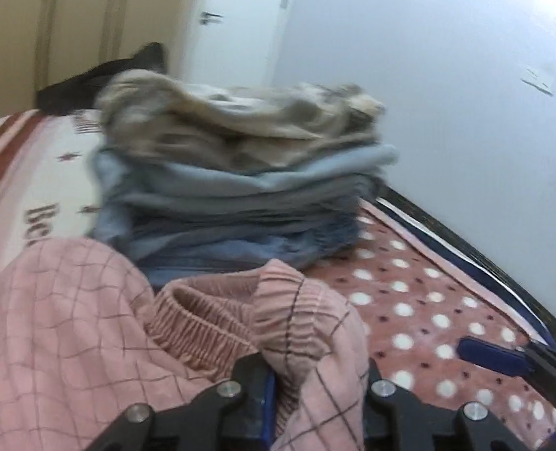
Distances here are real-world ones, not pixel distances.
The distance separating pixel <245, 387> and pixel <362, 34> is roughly 2217 millimeters.
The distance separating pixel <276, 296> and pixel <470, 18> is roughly 1828 millimeters.
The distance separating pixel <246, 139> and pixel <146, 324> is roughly 163 millimeters.
